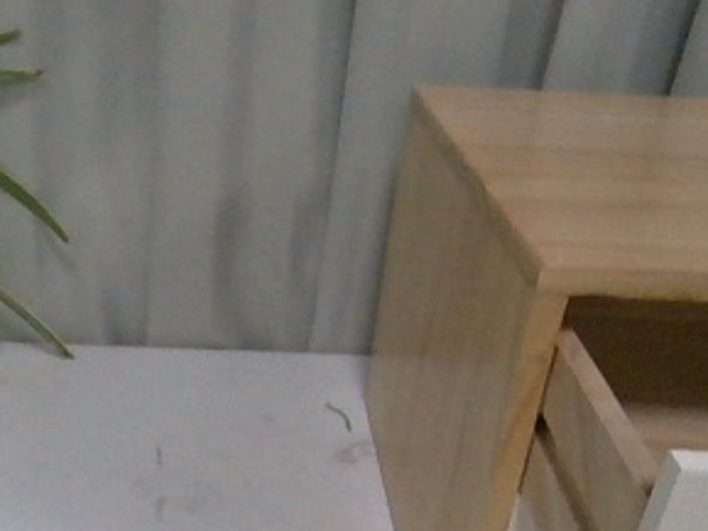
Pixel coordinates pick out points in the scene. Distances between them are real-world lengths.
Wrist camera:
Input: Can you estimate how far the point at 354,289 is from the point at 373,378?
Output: About 3.3in
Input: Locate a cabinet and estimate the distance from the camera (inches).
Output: 478,363, 15.9in
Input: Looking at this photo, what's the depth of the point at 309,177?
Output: About 25.9in
